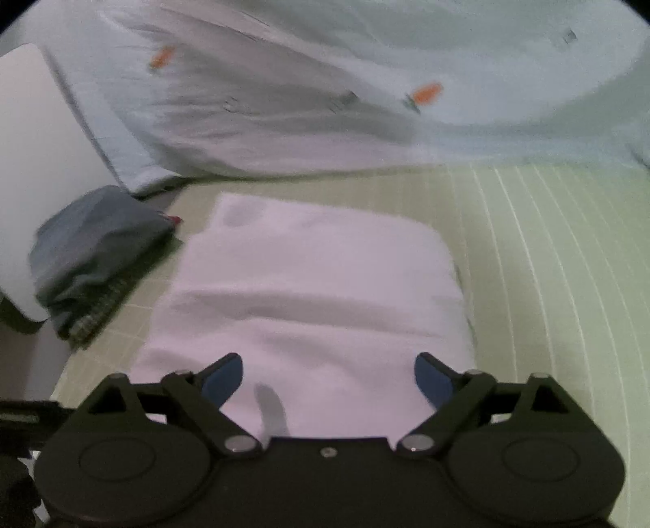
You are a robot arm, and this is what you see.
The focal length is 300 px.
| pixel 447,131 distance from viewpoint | 39.5 cm |
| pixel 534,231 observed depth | 35.2 cm |
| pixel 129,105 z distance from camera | 42.4 cm |
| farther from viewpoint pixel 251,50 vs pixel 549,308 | pixel 251,50 |
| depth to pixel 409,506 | 3.9 cm |
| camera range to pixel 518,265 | 32.0 cm |
